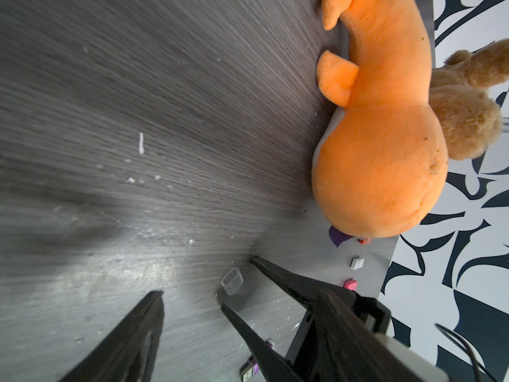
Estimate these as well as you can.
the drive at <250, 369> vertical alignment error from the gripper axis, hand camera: 0.176 metres down.
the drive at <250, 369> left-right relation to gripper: Right.
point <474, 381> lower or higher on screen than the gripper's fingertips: Lower.
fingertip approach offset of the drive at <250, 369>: 0.055 metres.
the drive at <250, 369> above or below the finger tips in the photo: Below.
